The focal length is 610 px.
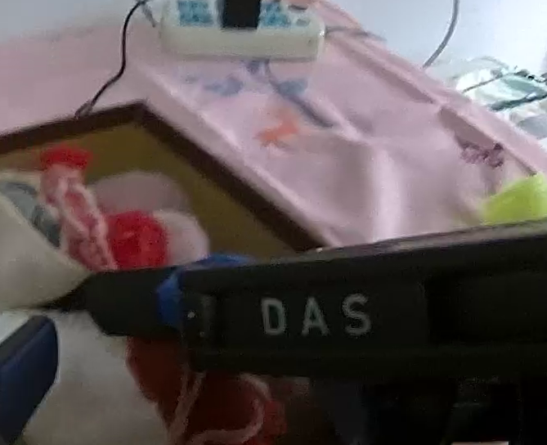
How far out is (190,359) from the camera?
0.349 ft

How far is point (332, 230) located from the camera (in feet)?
1.301

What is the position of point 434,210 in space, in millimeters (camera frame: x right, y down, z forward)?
(121, -8, 448)

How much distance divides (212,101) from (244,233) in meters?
0.290

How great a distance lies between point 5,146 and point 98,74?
0.301 meters

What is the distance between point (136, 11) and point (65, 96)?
168mm

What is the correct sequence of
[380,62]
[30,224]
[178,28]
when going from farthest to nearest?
[380,62]
[178,28]
[30,224]

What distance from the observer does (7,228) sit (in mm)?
213

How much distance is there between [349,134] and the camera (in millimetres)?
513

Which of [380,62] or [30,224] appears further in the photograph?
[380,62]

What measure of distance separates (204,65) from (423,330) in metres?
0.540

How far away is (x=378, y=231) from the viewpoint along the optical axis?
0.407m

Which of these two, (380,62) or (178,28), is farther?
(380,62)

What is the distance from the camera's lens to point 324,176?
457 mm

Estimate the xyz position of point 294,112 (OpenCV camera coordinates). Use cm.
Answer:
(2.0, -9.7, 53.6)

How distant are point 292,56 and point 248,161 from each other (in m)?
0.208

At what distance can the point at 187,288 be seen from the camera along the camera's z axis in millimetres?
105

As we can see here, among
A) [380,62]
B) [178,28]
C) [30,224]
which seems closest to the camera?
[30,224]

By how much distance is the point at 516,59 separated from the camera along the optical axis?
1.273 meters

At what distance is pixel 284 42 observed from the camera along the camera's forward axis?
0.605 meters

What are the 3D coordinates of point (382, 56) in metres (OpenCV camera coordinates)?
(0.124, -0.182, 0.655)

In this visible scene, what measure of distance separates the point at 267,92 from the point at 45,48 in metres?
0.226
